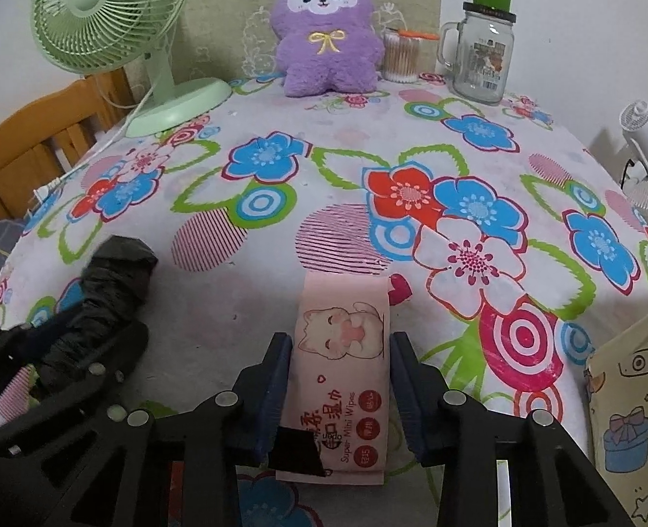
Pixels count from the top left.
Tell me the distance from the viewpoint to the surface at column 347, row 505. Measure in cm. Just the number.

8.8

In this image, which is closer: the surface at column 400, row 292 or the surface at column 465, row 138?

surface at column 400, row 292

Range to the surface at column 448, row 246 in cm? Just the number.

16.4

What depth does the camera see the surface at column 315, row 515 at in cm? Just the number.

8.6

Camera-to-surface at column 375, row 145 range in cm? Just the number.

24.1

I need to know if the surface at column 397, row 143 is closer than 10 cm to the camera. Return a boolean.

False

